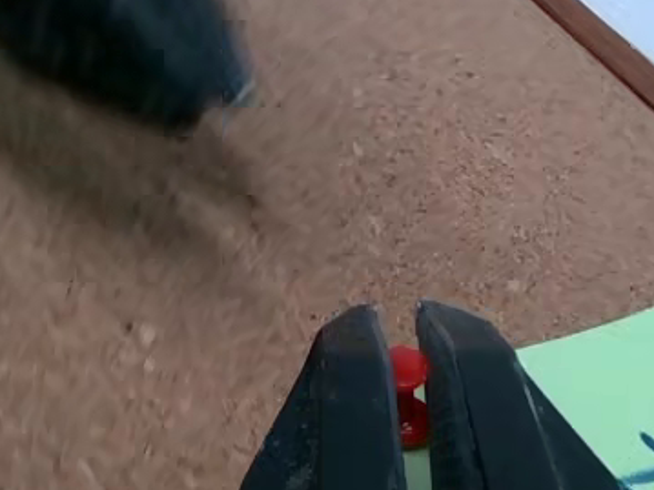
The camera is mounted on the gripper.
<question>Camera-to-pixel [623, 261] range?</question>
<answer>18.4 centimetres, roughly.</answer>
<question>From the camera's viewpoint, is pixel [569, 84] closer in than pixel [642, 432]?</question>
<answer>No.</answer>
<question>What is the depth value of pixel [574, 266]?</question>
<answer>It's roughly 17.8 centimetres from the lens.</answer>
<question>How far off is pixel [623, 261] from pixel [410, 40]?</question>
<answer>approx 9.5 centimetres</answer>
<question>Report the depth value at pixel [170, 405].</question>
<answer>Its depth is about 13.2 centimetres.</answer>
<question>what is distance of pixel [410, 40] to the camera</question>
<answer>I'd say 22.6 centimetres.</answer>
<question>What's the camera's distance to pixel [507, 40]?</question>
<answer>Roughly 23.9 centimetres from the viewpoint.</answer>
